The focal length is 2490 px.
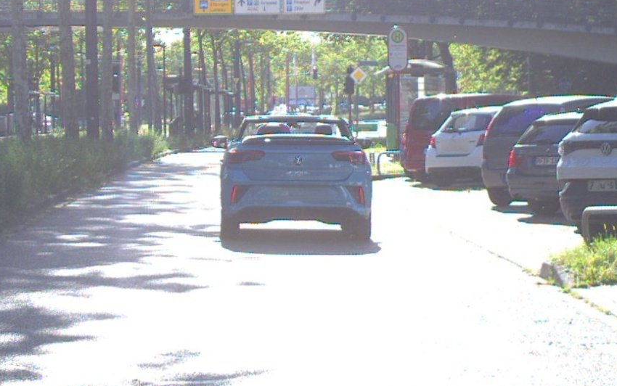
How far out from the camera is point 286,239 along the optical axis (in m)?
28.7

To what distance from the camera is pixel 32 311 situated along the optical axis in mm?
18316

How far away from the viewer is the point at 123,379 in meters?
14.0

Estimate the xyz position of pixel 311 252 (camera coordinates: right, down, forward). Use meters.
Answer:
(0.04, 0.63, 26.37)

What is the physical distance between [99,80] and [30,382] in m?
44.9

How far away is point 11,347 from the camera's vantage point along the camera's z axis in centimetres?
1574

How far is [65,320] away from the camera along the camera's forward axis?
17.7 meters

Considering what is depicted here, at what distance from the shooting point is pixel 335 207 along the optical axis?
28.0 m

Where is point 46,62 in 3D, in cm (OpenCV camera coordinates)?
(-488, -241, 4625)

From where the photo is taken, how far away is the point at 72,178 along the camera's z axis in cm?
3917

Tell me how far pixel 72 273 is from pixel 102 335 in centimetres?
605

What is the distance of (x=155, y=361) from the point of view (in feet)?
48.9

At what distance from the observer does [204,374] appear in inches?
561

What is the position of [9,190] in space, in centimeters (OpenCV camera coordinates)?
(-345, -2, 2867)
